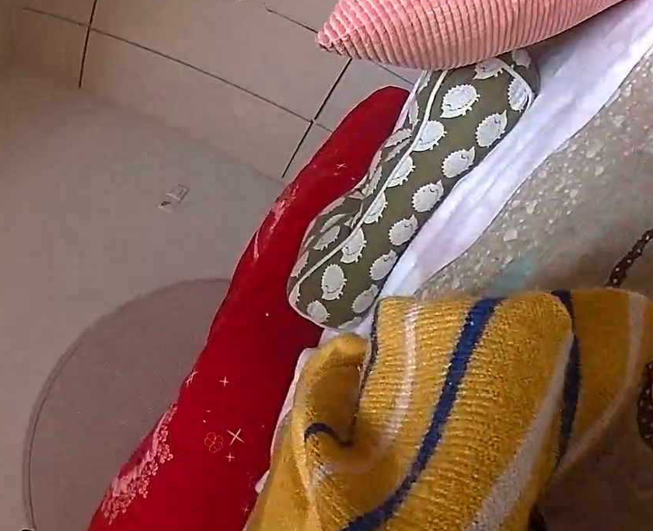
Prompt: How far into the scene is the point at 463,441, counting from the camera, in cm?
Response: 9.5 cm

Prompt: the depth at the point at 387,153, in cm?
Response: 61.0 cm

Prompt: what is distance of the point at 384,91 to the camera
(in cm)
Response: 133.2 cm

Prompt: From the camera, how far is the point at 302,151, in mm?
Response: 2387 mm

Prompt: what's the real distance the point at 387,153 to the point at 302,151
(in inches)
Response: 72.5 in

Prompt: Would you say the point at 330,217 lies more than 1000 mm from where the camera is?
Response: nope

